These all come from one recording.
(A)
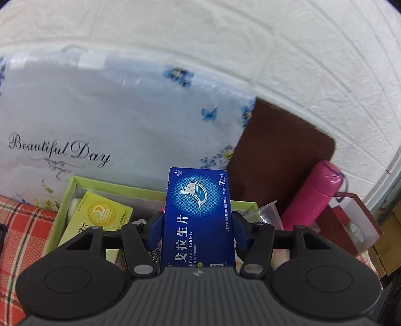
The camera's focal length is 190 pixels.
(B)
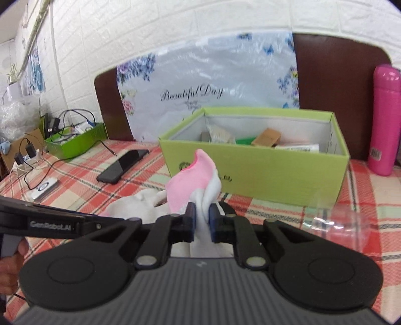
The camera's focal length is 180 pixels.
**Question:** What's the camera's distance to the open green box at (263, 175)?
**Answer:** It's 23.5 cm away.

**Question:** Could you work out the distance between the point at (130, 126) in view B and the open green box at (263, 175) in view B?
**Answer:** Roughly 47.1 cm.

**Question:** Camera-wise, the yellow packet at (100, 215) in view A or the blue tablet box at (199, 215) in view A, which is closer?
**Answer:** The blue tablet box is closest.

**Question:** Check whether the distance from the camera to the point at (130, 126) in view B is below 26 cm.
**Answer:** no

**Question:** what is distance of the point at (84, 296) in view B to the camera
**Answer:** 3.3 cm from the camera.

